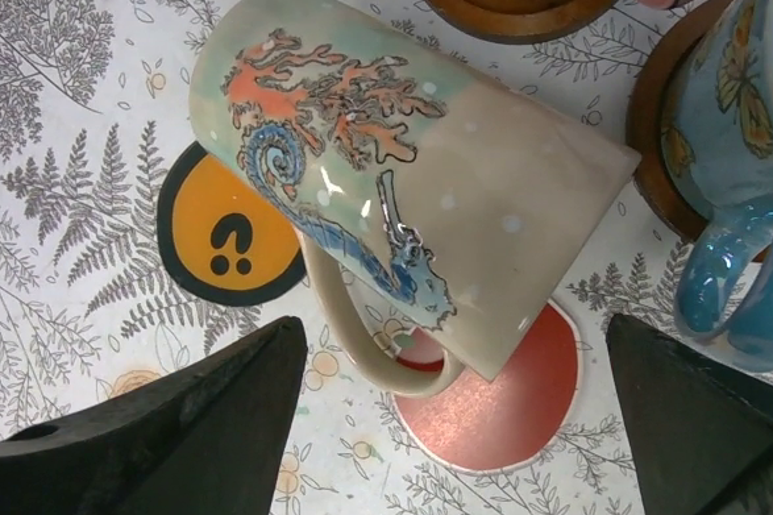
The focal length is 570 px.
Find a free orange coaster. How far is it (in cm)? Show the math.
Position in the image: (229, 252)
Opposite edges: (161, 191), (284, 293)
Size in the image = √((284 − 161)² + (293 − 191)²) = 160 px
True size ≈ 7.8 cm
Distance from the camera = focal length × true size ÷ size in the image = 570 × 7.8 ÷ 160 = 27.8 cm
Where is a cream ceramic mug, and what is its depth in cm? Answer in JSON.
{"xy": [443, 186], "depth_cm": 16.2}
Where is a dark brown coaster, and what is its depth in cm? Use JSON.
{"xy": [501, 19], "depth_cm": 23.4}
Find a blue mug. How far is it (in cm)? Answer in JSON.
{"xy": [761, 181], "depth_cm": 13.9}
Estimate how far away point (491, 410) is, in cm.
25.1
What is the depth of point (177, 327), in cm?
27.4
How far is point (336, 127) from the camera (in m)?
0.171
